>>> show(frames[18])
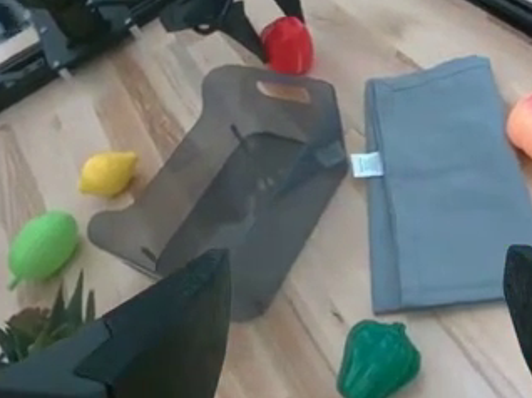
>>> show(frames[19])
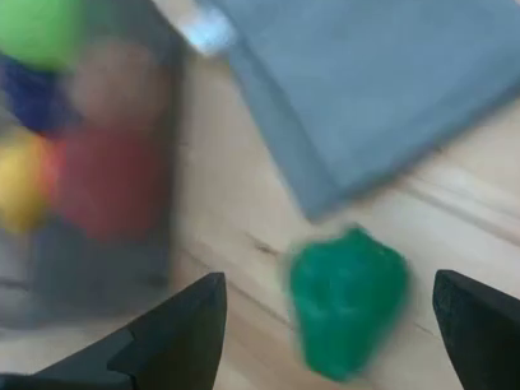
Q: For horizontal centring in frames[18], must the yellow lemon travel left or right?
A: Right
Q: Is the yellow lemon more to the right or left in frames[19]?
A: Left
